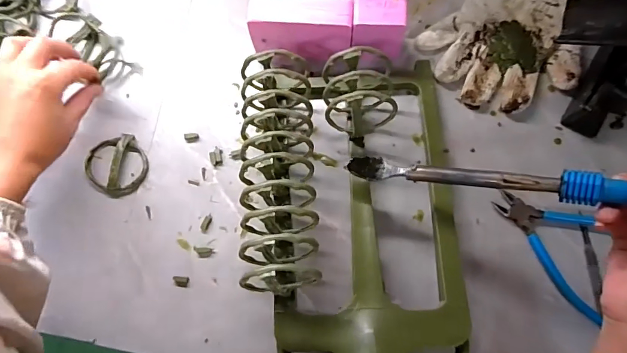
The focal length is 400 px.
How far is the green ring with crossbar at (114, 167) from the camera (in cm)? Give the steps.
Edges: (84, 166), (149, 166)
True size: about 7.1 cm
Apparent size = 149 - 84 = 65 px
Distance = focal length * true size / apparent size = 400 * 7.1 / 65 = 43.7 cm
